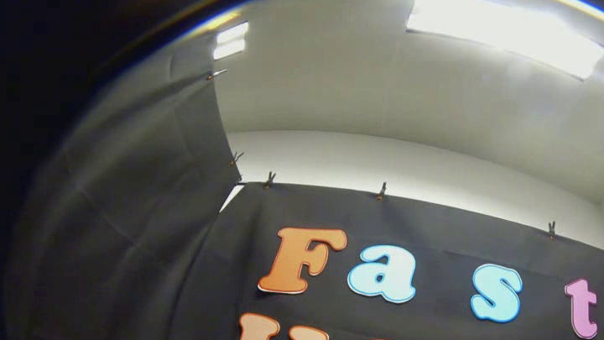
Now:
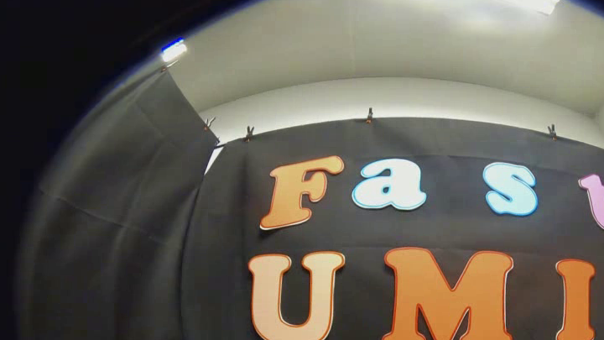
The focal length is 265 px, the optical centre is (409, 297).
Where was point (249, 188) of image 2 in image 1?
[257, 241]
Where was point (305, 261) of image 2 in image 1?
[292, 332]
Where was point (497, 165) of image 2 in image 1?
[488, 267]
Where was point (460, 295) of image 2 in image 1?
out of view
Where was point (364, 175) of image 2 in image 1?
[363, 259]
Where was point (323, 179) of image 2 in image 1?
[325, 252]
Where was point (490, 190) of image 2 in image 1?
[476, 294]
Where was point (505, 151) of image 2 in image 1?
[500, 251]
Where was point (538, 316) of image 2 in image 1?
out of view
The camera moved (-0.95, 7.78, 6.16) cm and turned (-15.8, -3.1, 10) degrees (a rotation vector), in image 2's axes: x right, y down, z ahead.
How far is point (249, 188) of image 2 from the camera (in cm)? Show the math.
Match in image 1: (257, 241)
Lens distortion: too large to triangulate
Depth: about 73.1 cm
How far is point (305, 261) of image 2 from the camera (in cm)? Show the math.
Match in image 1: (292, 332)
Lens distortion: too large to triangulate
Depth: about 65.0 cm
